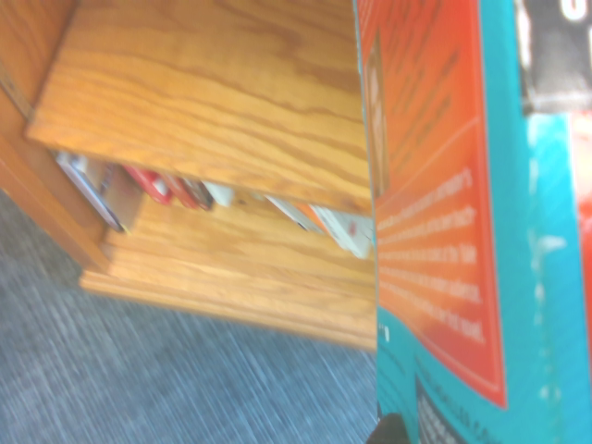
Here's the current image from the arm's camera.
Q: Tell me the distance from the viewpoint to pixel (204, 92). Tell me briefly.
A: About 24.6 inches.
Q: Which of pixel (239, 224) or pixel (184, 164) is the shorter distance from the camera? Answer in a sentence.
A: Pixel (184, 164) is in front.
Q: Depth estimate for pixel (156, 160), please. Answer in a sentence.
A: It's 23.9 inches away.
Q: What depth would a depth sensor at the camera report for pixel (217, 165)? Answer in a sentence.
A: Pixel (217, 165) sits about 24.0 inches away.
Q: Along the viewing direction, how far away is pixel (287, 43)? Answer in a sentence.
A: I'd estimate 25.6 inches.
